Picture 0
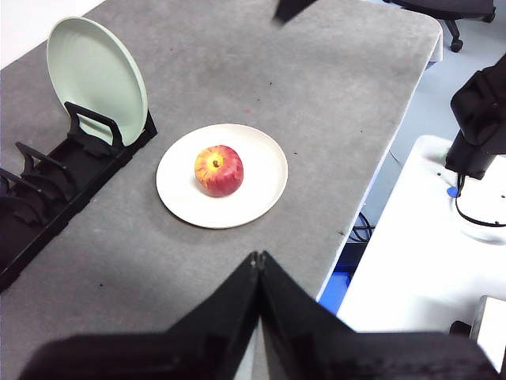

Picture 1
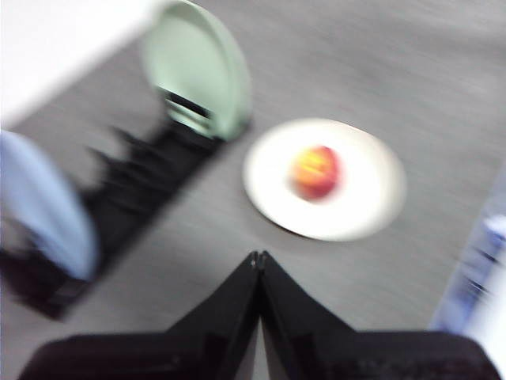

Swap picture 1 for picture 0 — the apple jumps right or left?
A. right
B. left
B.
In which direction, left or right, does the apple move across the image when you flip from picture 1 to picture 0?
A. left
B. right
A.
